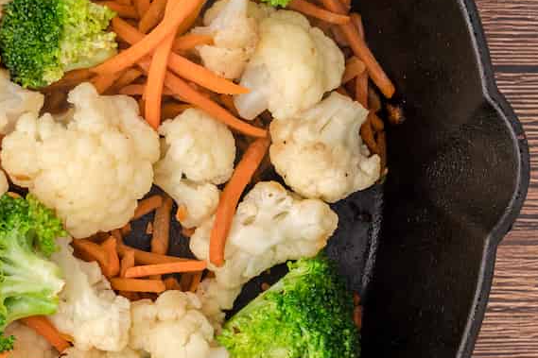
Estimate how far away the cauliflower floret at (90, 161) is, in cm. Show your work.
Endpoints: (22, 115), (132, 218)
True span ≈ 4.5 cm
Span in the image = √((132 − 22)² + (218 − 115)²) = 151 px
Focal length ≈ 2430 px
Depth = focal length × true span / span in the image = 2430 × 4.5 / 151 = 72.4 cm
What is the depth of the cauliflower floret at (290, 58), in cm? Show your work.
Endpoints: (284, 9), (284, 120)
True span ≈ 3.4 cm
Span in the image = 120 − 9 = 111 px
Depth = focal length × true span / span in the image = 2430 × 3.4 / 111 = 74.4 cm
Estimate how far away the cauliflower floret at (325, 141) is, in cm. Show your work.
Endpoints: (270, 163), (369, 112)
True span ≈ 3.4 cm
Span in the image = √((369 − 270)² + (163 − 112)²) = 111 px
Depth = focal length × true span / span in the image = 2430 × 3.4 / 111 = 74.4 cm
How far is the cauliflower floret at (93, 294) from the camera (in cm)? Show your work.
Endpoints: (71, 247), (72, 344)
True span ≈ 3.0 cm
Span in the image = √((72 − 71)² + (344 − 247)²) = 97 px
Depth = focal length × true span / span in the image = 2430 × 3.0 / 97 = 75.2 cm
